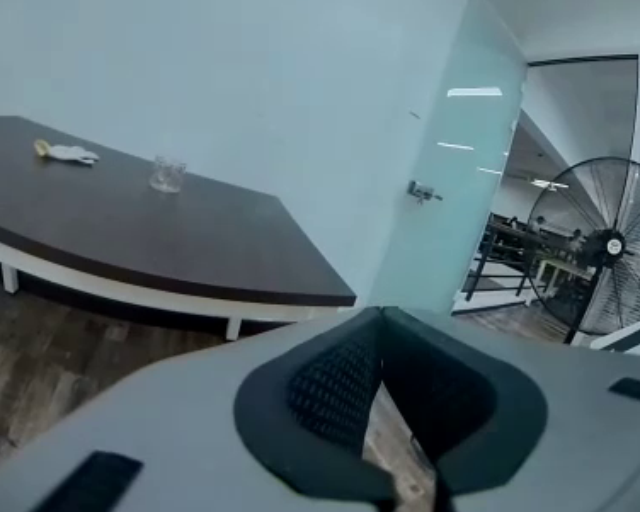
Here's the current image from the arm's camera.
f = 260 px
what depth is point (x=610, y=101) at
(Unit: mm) 987
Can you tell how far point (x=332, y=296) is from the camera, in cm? 51.7
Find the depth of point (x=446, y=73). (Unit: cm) 123.7
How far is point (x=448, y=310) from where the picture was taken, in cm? 219.4
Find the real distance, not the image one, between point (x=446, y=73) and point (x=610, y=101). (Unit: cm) 157.0
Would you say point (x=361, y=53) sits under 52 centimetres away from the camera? no
